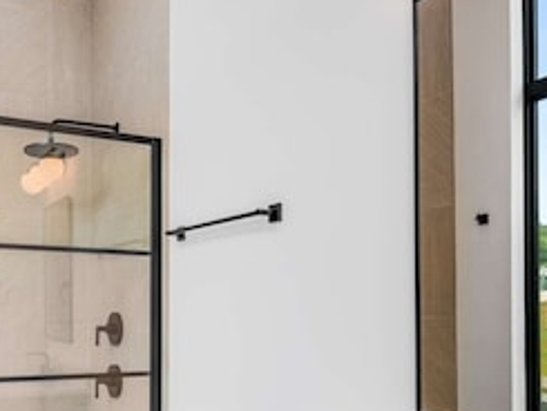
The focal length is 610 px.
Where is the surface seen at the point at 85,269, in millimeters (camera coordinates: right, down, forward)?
(-701, 236, 2178)

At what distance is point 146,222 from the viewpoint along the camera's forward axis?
2324 millimetres

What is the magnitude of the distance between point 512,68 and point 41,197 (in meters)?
1.51

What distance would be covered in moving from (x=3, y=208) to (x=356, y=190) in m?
1.24

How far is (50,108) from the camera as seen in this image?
9.75 feet

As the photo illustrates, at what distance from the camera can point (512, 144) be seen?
1.22 meters

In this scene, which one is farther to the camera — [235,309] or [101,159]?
[101,159]

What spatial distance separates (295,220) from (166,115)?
3.06 feet

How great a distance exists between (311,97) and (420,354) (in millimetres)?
711

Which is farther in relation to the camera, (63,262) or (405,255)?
(63,262)

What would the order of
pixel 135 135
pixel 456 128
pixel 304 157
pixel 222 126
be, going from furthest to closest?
pixel 135 135 > pixel 222 126 > pixel 304 157 > pixel 456 128

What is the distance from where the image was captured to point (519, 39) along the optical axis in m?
1.24

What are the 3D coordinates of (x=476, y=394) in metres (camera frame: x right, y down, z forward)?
(0.36, 0.36, 1.18)

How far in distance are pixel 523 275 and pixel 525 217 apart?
0.10 meters

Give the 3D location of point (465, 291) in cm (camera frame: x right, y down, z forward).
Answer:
(35, 17, 124)

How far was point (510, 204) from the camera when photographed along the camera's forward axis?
1.21m

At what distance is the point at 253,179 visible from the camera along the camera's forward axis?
1836 millimetres

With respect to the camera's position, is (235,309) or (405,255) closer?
(405,255)

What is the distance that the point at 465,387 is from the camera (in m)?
1.20

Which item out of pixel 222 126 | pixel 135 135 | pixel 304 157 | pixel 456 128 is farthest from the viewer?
pixel 135 135

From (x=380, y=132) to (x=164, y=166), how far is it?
110cm

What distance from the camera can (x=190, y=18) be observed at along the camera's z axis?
2.26 meters

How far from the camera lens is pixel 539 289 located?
1135 mm
